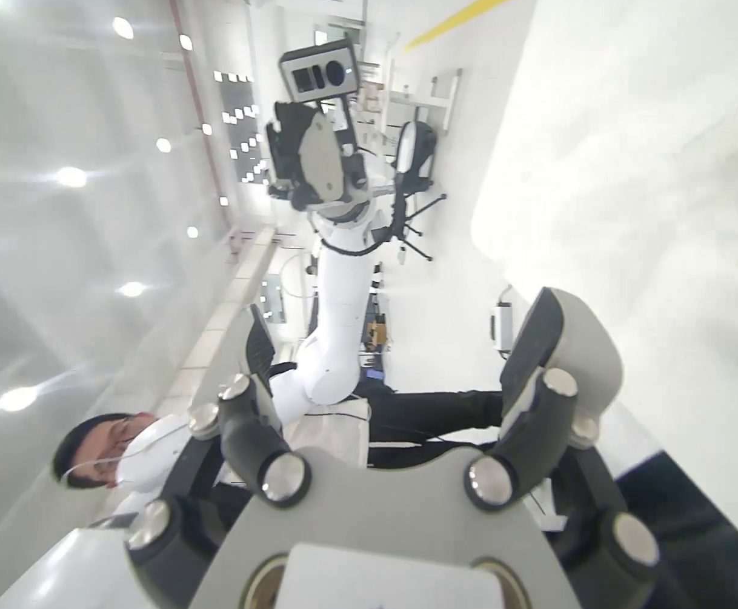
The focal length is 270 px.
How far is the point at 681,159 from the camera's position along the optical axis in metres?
0.194

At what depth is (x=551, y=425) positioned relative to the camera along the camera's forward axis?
0.062 m

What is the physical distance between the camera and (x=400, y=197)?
8.785 ft

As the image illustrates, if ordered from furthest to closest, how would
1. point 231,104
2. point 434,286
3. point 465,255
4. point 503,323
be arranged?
1. point 231,104
2. point 434,286
3. point 465,255
4. point 503,323

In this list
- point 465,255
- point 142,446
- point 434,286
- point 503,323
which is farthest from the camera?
point 434,286

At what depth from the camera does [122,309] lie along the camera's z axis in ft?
13.940

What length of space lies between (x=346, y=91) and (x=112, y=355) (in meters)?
5.323

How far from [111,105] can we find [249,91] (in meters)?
2.630

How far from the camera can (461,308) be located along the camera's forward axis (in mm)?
2067

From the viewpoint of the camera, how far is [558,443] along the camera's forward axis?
0.060m

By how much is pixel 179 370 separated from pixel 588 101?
20.706ft

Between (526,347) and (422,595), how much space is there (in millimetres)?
67

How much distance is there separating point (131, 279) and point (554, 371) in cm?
560.5

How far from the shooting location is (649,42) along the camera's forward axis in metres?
0.210

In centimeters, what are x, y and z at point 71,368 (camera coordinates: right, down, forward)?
(-360.3, 76.1, 365.9)

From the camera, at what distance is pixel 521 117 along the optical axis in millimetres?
386

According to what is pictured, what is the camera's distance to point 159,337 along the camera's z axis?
4.847m

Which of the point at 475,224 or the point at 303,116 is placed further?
the point at 475,224

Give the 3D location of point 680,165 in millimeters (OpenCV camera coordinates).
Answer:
(257, -115, 195)

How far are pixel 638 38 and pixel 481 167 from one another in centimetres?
178.8

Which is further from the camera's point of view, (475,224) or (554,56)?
(475,224)

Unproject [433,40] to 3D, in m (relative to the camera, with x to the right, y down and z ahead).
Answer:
(0.701, -2.854, 2.675)

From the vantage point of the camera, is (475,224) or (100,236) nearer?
(475,224)
